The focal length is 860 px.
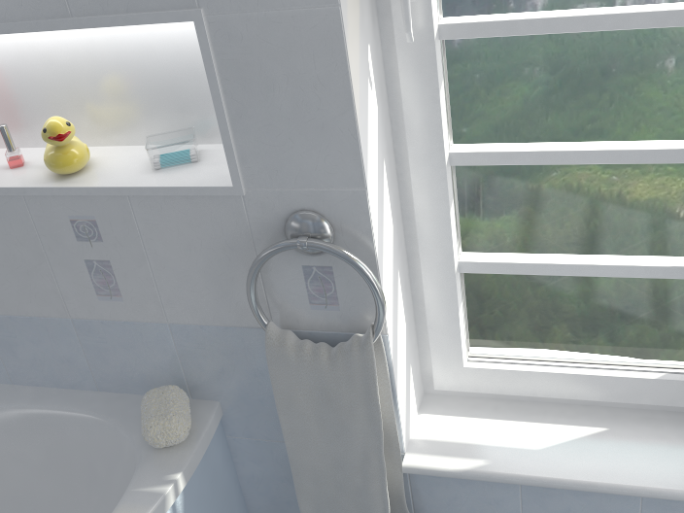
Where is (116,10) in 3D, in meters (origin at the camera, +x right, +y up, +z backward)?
(-0.40, 0.43, -1.54)

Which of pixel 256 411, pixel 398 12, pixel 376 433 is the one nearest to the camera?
pixel 398 12

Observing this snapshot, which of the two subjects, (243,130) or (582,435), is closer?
(243,130)

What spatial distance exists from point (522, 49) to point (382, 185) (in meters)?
0.36

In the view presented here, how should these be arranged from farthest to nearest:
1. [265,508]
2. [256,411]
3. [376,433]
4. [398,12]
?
[265,508] > [256,411] > [376,433] > [398,12]

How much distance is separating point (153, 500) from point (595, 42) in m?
1.23

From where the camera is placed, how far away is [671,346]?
5.97ft

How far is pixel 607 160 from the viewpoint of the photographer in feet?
5.38

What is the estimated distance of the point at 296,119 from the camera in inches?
61.1

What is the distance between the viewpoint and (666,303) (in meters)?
1.77

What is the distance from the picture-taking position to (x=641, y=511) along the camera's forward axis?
1.82 meters

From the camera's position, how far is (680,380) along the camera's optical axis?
184 centimetres

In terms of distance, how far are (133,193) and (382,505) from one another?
2.85ft

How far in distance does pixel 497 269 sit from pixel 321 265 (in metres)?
0.39

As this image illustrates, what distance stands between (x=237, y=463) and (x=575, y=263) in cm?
95

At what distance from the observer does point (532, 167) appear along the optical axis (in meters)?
1.69

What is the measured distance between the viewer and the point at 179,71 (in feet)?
5.86

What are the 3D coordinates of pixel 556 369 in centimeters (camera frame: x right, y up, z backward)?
(48, -25, -192)

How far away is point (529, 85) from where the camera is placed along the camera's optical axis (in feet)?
5.28

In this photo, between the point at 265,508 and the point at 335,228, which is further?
the point at 265,508

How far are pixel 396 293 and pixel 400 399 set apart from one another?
24cm

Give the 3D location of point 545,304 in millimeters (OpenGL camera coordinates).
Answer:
(439, -104, -1852)

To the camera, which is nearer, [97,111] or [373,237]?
[373,237]
